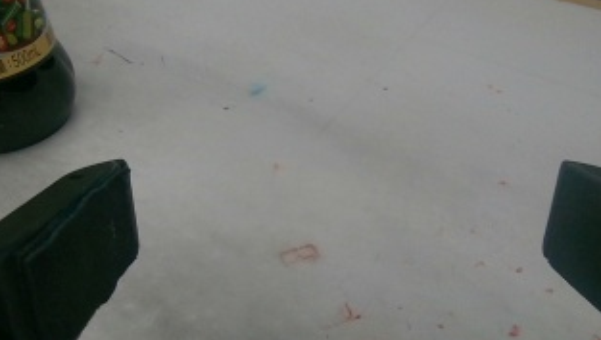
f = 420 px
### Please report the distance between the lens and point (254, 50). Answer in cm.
Roughly 25.8 centimeters.

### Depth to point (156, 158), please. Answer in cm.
Approximately 18.7 centimeters.

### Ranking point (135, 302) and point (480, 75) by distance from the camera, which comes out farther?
That's point (480, 75).

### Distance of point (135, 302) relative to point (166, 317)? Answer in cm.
About 1.2 centimeters, straight-line.

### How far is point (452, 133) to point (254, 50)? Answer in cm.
They're about 12.8 centimeters apart.

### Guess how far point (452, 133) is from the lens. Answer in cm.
That's 21.5 centimeters.

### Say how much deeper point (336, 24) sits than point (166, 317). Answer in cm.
The gap is 15.7 centimeters.

